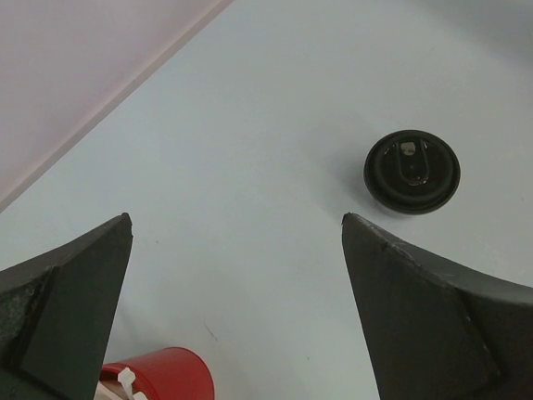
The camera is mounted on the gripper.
**Question:** If the robot clears objects from right to left in the image, which does it pick first, the red cup @ (169, 374) or the round black sip lid @ (412, 172)?
**Answer:** The round black sip lid.

**Question:** Seen from the camera, is the motion right or left when the hand shifts sideways from where the round black sip lid @ (412, 172) is to where the red cup @ (169, 374) is?
**Answer:** Left.

